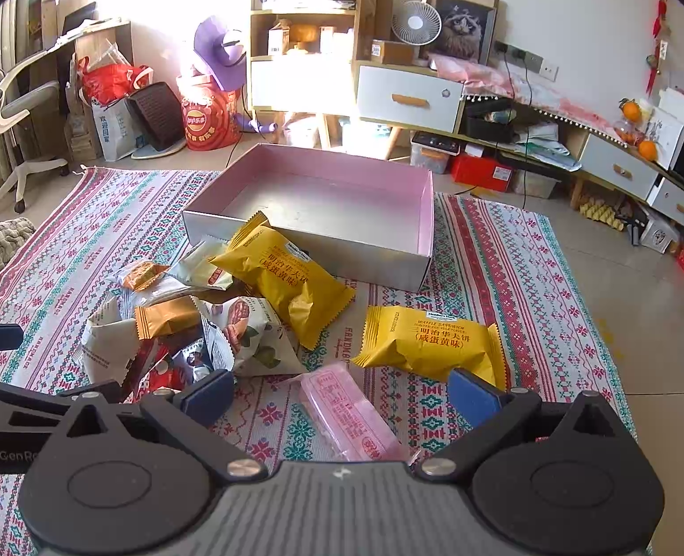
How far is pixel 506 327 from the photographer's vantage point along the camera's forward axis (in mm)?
292

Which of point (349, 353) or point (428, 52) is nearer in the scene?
point (349, 353)

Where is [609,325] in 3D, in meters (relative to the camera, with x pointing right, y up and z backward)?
(0.844, -0.138, -0.781)

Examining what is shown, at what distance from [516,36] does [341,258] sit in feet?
4.61

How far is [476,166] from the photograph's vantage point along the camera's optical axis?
1.15 m

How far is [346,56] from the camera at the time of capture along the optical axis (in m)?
0.99

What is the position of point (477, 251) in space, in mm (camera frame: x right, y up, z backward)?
(164, 34, -377)

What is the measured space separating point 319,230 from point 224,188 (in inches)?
5.30

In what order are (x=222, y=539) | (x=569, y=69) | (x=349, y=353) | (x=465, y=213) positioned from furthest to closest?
1. (x=569, y=69)
2. (x=465, y=213)
3. (x=349, y=353)
4. (x=222, y=539)

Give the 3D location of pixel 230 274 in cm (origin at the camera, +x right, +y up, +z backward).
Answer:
(-9.5, 0.3, -27.1)

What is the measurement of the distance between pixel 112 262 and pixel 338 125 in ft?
3.83

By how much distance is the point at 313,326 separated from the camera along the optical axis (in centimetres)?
25.6

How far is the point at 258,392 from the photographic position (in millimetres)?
226

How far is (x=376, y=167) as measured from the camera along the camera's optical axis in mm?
439

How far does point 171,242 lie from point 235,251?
15.7 cm

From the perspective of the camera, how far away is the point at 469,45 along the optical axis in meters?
1.03

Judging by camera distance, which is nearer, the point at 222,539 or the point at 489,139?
the point at 222,539

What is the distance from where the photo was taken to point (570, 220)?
3.794ft

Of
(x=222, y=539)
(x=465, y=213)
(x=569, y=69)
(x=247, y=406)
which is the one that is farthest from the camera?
(x=569, y=69)

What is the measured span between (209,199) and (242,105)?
3.962 ft

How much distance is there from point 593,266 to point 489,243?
0.95 metres

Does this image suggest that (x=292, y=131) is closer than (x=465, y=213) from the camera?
No

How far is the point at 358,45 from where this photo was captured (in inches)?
36.82
